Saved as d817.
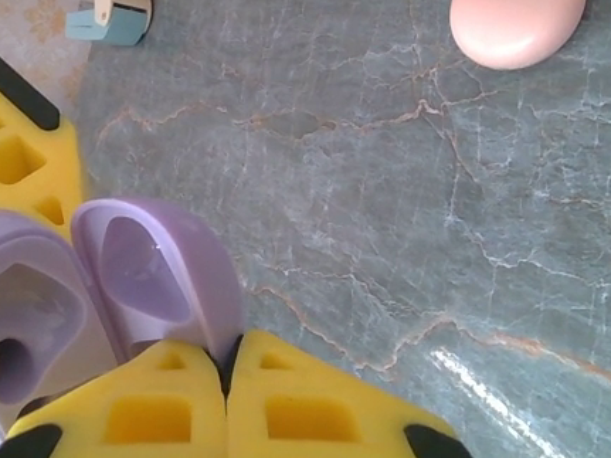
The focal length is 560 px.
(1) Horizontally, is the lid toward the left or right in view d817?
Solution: Left
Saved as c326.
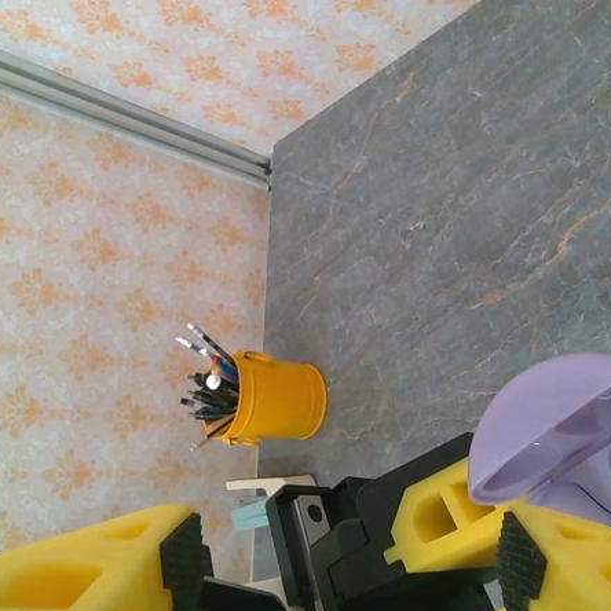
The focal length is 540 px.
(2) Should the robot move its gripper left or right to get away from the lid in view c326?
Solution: Left
